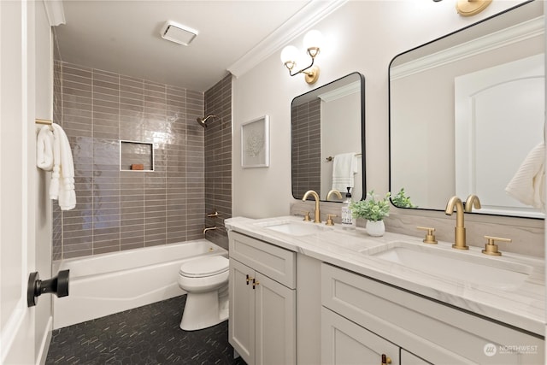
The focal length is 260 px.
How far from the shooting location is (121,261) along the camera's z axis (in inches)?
113

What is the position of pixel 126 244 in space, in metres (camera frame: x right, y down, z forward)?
(-1.71, 0.73, 2.98)

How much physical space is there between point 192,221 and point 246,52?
2173mm

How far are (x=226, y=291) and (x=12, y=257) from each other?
2212 mm

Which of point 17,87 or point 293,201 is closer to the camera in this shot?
point 17,87

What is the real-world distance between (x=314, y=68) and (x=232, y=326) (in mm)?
1861

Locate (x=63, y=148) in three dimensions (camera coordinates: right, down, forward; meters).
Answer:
(-1.11, -0.18, 1.36)

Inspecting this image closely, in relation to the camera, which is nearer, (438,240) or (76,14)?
(438,240)

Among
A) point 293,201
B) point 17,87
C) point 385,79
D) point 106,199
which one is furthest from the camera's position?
point 106,199

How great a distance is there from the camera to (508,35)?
39.7 inches

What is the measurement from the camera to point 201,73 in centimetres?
287

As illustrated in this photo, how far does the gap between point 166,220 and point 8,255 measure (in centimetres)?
294

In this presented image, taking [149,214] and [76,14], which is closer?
[76,14]

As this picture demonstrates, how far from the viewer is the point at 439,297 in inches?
26.6

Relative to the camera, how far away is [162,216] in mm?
3209

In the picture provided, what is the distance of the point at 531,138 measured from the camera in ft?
3.09

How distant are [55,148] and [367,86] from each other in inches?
68.8

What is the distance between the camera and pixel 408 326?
761 mm

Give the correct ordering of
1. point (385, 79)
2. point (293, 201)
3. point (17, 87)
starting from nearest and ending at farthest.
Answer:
point (17, 87) < point (385, 79) < point (293, 201)

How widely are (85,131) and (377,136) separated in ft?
9.65

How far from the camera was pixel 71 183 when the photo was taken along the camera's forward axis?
4.71 feet

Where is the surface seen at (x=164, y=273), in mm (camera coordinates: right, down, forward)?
(-1135, 952, 2672)

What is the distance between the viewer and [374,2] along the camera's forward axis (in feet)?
4.79
